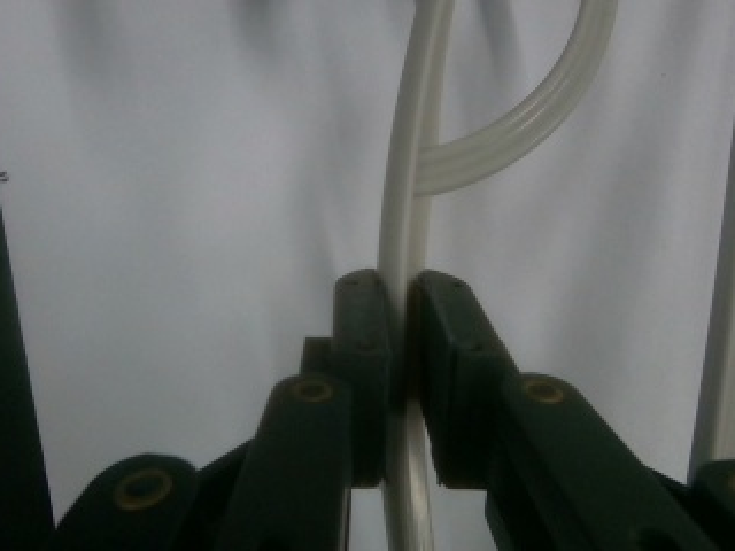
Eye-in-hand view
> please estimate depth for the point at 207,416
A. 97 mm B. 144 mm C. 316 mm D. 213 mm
B
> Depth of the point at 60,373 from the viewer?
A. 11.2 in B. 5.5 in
B
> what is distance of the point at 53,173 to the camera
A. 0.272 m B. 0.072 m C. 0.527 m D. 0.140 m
D
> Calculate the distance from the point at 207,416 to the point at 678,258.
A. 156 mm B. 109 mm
A
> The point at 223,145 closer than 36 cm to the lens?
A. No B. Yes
B
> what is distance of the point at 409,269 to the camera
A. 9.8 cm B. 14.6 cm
A
